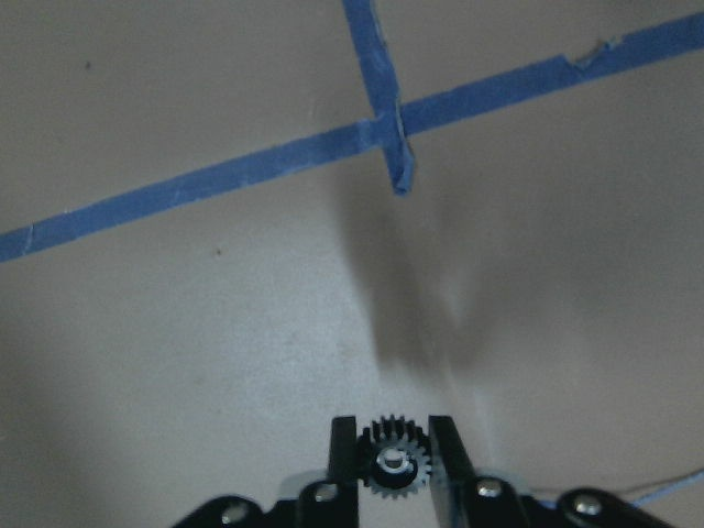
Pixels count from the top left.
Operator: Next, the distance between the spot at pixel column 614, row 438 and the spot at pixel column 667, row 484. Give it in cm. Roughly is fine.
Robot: 3 centimeters
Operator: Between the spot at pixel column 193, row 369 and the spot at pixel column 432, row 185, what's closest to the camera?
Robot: The spot at pixel column 432, row 185
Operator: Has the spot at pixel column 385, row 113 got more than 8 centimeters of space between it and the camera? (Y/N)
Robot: Y
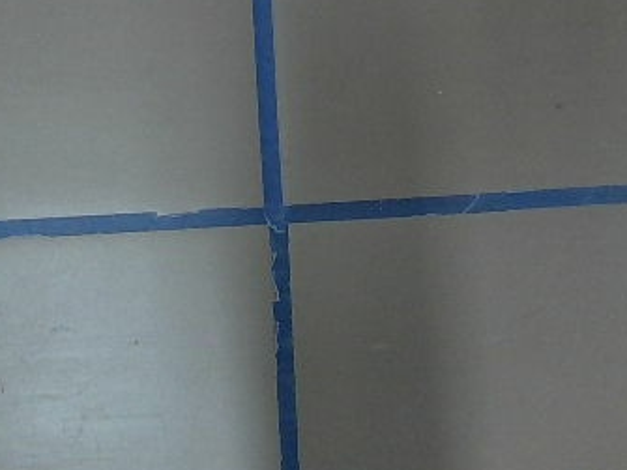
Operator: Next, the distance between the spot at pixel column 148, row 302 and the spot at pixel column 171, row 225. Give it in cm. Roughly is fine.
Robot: 4 centimeters
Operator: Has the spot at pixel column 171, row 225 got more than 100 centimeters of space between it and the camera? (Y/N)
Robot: N
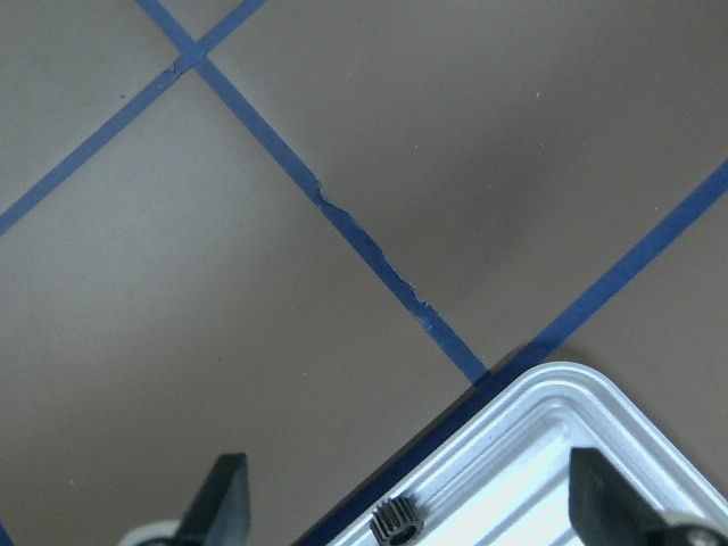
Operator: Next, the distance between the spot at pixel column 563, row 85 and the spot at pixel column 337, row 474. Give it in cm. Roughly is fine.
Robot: 22 centimeters
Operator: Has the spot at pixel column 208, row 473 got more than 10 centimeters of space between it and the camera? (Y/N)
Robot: Y
